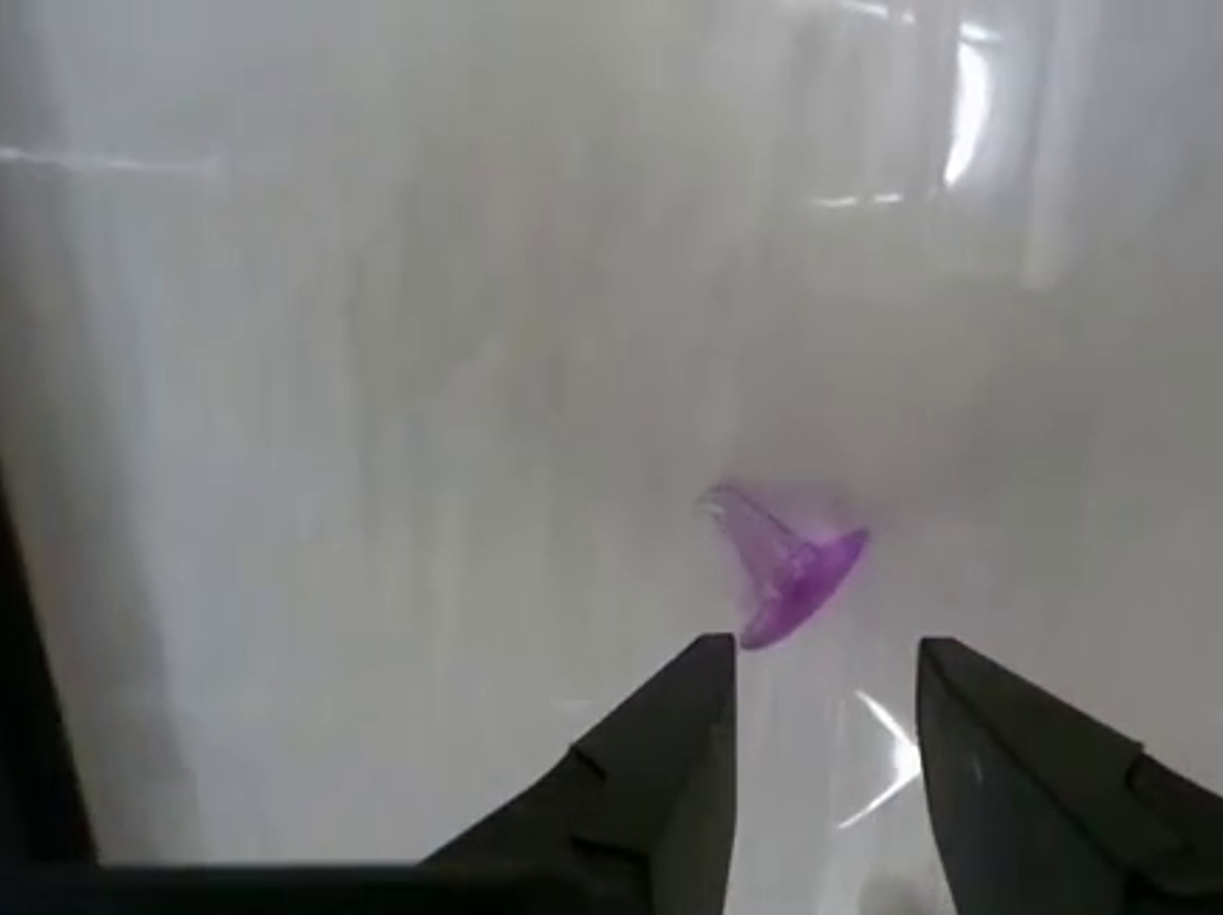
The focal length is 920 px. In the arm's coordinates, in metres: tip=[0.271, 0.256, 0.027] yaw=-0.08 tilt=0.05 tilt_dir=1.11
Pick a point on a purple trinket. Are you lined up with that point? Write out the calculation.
Purple trinket: pixel (789, 566)
Spot straight below the gripper: (814, 586)
Gap right in the picture ≈ -0.004 m
Gap up in the picture ≈ 0.003 m
Picture right, in the arm's axes = (cos(yaw), sin(yaw)) = (cos(-0.08), sin(-0.08)) = (0.997, -0.080)
Picture up, in the arm's axes = (-sin(yaw), cos(yaw)) = (0.080, 0.997)
Move = gap right × picture right + gap up × picture up = -0.004 × (0.997, -0.080) + 0.003 × (0.080, 0.997) = (-0.004, 0.003) m
New position = tip + move = (0.271, 0.256) + (-0.004, 0.003) = (0.267, 0.259) m
Length of the move = √((-0.004)² + 0.003²) = 0.005 m
Lined up (within 0.02 m)? 0.005 < 0.02, so yes
